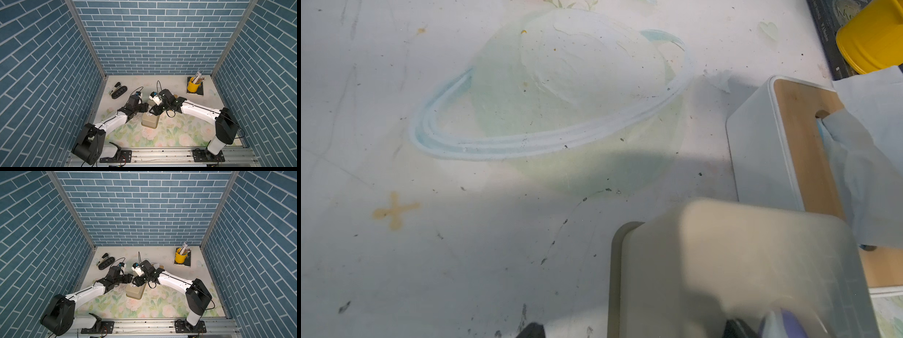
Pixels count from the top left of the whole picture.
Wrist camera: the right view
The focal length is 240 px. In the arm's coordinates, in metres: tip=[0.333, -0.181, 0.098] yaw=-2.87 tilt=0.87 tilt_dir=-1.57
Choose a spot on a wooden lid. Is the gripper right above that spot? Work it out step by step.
Wooden lid: at (796, 148)
Spot straight below the gripper: (595, 306)
Offset right in the picture ≈ 0.143 m
Offset up in the picture ≈ 0.109 m
Picture right, in the arm's axes = (cos(yaw), sin(yaw)) = (cos(-2.87), sin(-2.87)) = (-0.963, -0.268)
Picture up, in the arm's axes = (-sin(yaw), cos(yaw)) = (0.268, -0.963)
Move = offset right × picture right + offset up × picture up = 0.143 × (-0.963, -0.268) + 0.109 × (0.268, -0.963) = (-0.108, -0.143) m
Target = tip + move = (0.333, -0.181) + (-0.108, -0.143) = (0.225, -0.324) m
Distance to move = √((-0.108)² + (-0.143)²) = 0.179 m
Lined up (within 0.02 m)? 0.179 ≥ 0.02, so no
